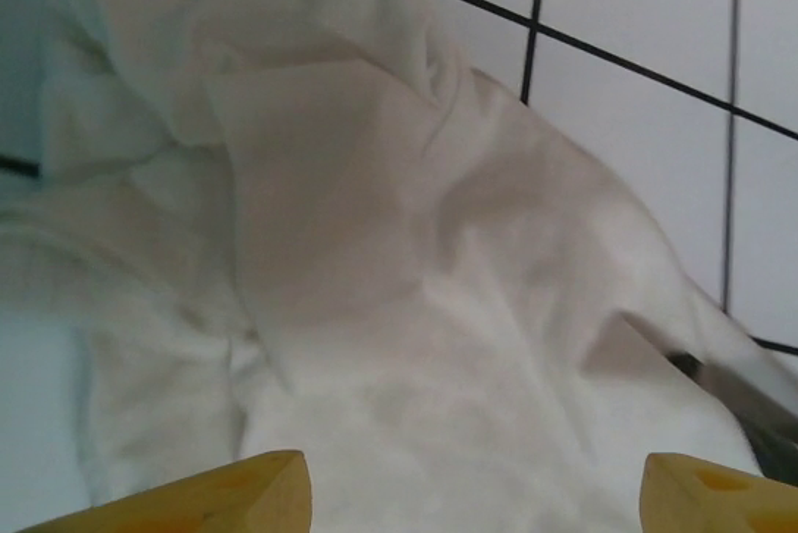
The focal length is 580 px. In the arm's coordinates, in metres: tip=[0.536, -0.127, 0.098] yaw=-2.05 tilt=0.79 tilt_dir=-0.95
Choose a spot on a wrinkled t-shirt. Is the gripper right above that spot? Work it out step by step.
Wrinkled t-shirt: pixel (440, 281)
Spot straight below the gripper: (353, 446)
Offset right in the image ≈ 0.026 m
Offset up in the image ≈ 0.050 m
Image right, in the arm's axes = (cos(yaw), sin(yaw)) = (cos(-2.05), sin(-2.05)) = (-0.461, -0.887)
Image up, in the arm's axes = (-sin(yaw), cos(yaw)) = (0.887, -0.461)
Move = offset right × image right + offset up × image up = 0.026 × (-0.461, -0.887) + 0.050 × (0.887, -0.461) = (0.032, -0.046) m
New position = tip + move = (0.536, -0.127) + (0.032, -0.046) = (0.568, -0.173) m
Distance to move = √(0.032² + (-0.046)²) = 0.056 m
Lined up (within 0.02 m)? 0.056 ≥ 0.02, so no
